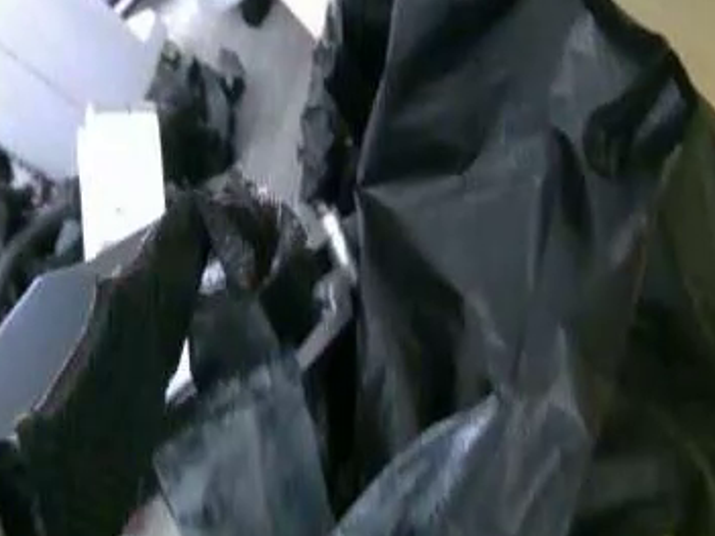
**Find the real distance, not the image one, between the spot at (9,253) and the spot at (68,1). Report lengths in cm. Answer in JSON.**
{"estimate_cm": 47.9}

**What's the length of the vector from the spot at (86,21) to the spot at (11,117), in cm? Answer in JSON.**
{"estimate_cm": 19.1}

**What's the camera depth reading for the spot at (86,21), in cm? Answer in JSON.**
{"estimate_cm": 120.7}

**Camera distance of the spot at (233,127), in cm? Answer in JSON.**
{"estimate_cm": 110.4}

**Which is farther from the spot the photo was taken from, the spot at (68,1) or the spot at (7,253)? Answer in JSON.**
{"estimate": "spot at (68,1)"}

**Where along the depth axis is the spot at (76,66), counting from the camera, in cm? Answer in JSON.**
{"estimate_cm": 119.3}

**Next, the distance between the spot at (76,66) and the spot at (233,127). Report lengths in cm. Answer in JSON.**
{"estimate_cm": 31.8}

